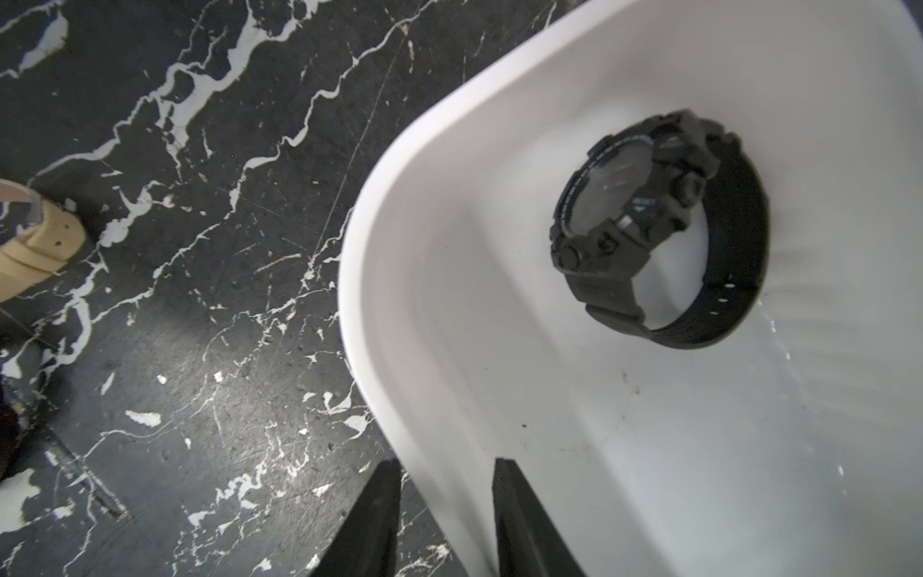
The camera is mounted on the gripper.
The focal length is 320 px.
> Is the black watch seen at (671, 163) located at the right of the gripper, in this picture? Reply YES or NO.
YES
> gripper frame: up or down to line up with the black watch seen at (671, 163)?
up
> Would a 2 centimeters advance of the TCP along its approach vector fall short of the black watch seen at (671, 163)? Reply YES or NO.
YES
